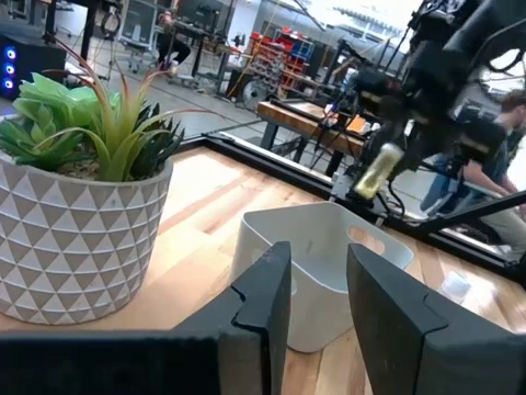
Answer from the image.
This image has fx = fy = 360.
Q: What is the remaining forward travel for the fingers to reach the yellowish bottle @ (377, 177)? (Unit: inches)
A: around 12.0in
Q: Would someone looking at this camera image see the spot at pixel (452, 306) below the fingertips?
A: yes
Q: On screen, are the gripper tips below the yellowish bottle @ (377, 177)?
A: yes
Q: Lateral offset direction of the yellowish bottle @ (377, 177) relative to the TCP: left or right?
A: right
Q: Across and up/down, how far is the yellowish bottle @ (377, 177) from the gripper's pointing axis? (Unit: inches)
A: 3.5in right, then 2.4in down
